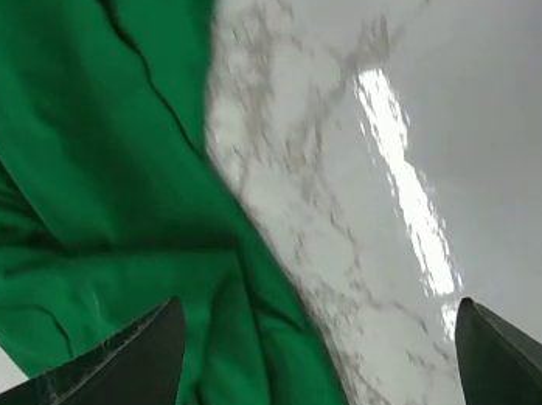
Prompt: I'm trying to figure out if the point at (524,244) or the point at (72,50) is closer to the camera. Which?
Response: the point at (524,244)

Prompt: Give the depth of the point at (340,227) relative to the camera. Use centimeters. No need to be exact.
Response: 23 cm

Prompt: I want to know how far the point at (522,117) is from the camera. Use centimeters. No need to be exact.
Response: 18 cm

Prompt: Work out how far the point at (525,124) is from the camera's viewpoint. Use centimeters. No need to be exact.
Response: 18 cm

